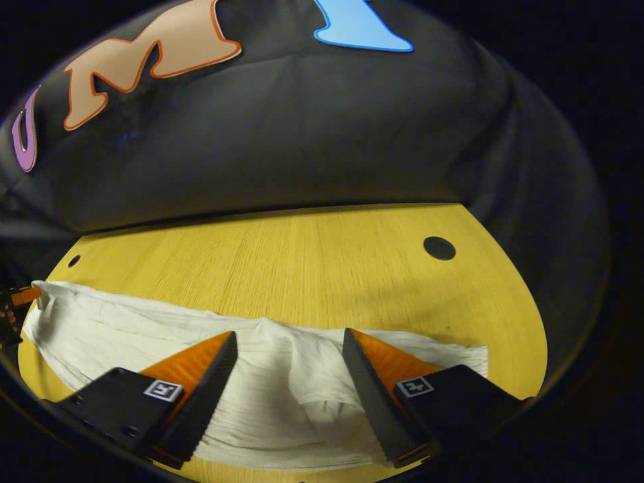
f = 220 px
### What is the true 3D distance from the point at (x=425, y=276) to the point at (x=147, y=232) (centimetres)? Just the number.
53.3

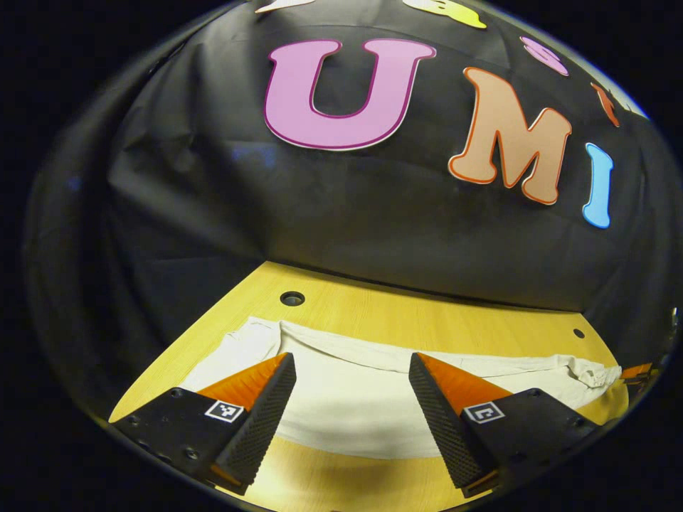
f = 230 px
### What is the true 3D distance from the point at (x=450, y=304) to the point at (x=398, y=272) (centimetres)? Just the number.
16.7

